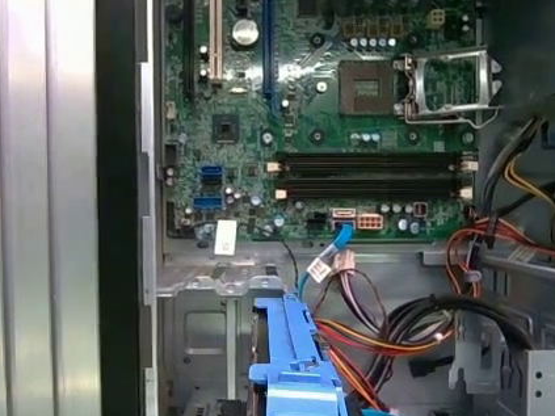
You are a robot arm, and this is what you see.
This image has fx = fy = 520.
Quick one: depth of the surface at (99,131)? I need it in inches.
Roughly 9.8 in.
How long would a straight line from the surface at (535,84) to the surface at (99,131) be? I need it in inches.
About 10.7 in.
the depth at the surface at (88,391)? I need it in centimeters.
It's roughly 42.0 cm from the lens.
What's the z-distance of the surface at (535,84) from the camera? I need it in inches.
Maybe 13.4 in.
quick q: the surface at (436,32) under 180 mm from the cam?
no
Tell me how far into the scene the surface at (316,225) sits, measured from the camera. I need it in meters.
0.406 m or so.
